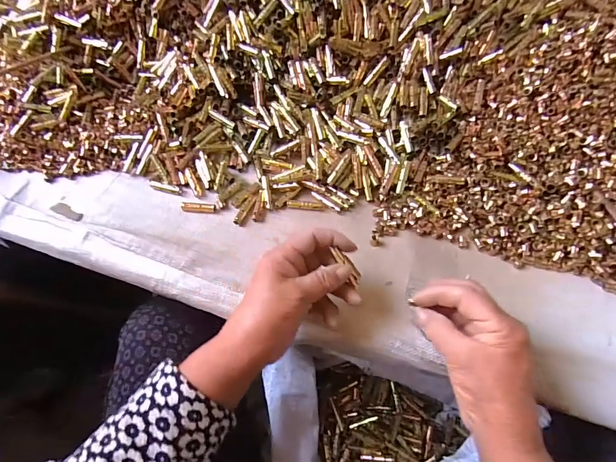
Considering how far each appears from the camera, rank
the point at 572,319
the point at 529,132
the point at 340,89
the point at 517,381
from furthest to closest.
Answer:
the point at 340,89
the point at 529,132
the point at 572,319
the point at 517,381

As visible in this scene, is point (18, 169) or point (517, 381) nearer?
point (517, 381)

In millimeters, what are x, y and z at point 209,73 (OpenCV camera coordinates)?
(-124, -198, 479)

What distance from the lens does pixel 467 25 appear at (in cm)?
44.1

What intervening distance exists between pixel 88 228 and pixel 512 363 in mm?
427

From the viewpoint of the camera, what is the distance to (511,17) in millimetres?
434

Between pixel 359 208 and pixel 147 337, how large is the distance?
265mm

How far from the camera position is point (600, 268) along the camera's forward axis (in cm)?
36.4

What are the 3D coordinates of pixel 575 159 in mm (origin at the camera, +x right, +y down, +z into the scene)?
(268, -71, 380)

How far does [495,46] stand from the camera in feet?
1.414

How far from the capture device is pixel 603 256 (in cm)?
36.4

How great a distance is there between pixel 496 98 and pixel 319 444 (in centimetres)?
45.8

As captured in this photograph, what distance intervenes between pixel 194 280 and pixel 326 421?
26.1 centimetres

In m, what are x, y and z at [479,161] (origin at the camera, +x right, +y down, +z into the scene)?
(0.186, -0.076, 0.411)

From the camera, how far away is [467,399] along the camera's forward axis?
26.4 centimetres

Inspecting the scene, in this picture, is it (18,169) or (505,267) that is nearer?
(505,267)

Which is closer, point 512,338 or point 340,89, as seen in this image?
point 512,338

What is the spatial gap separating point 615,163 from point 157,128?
49.4 centimetres

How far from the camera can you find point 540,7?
0.413 meters

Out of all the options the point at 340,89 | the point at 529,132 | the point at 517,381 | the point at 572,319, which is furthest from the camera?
the point at 340,89

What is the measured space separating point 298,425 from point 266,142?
0.340 m

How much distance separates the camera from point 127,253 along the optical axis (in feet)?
1.317

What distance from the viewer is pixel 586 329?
13.66 inches
